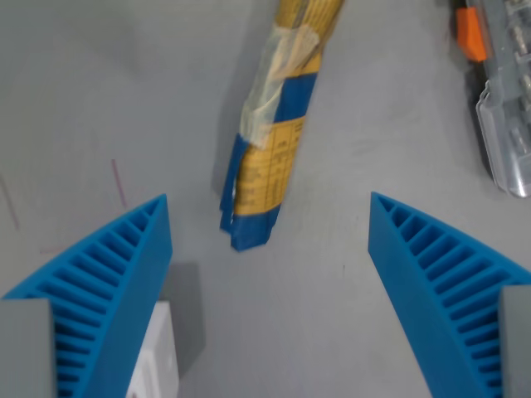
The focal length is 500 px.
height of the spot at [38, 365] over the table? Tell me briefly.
It's 20.5 cm up.
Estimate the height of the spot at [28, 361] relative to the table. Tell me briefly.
It's 20.4 cm up.
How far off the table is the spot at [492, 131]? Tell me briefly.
Its height is 2.1 cm.
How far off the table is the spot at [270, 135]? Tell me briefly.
Its height is 3.4 cm.
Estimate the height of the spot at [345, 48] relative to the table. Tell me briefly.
It's 0.0 cm up.
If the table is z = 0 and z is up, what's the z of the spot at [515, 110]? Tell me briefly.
Its height is 1.9 cm.
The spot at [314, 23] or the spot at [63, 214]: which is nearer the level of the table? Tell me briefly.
The spot at [63, 214] is lower.
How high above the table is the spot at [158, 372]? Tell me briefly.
It's 4.2 cm up.
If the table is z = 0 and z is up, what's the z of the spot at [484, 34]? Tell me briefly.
Its height is 2.1 cm.
